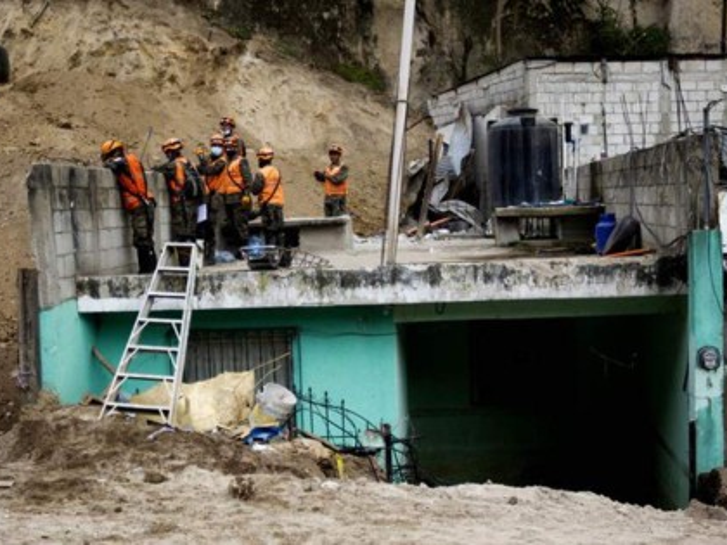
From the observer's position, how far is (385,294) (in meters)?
11.5

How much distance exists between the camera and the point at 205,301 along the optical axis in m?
11.5

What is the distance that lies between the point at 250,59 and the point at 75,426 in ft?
63.7

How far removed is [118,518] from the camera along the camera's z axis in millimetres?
8030

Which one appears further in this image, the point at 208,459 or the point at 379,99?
the point at 379,99

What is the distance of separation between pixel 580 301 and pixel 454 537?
4.64 metres

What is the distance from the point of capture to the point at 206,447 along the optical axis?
9753 mm

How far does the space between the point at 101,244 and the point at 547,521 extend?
239 inches

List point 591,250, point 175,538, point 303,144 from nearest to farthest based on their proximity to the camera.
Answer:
1. point 175,538
2. point 591,250
3. point 303,144

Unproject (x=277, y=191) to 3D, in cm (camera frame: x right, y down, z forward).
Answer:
(-109, -104, 1425)

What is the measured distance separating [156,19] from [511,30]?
9581mm

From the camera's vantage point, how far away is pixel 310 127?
27.6m

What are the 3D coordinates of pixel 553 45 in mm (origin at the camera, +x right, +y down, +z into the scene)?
(5142, -6156, 30539)

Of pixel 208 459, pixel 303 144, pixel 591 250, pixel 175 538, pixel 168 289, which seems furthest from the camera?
pixel 303 144

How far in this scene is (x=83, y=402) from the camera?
11.0 m

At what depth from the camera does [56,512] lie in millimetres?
8125

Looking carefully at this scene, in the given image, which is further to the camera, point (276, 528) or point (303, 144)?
point (303, 144)

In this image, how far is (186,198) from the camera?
13894mm

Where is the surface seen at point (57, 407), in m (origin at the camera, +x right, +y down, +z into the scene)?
(-2.89, 1.28, 10.51)

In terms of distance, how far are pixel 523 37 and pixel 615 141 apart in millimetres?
8692

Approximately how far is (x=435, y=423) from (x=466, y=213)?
6468 mm

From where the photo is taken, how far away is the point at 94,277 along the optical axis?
11.5 m

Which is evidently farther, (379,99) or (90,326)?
(379,99)
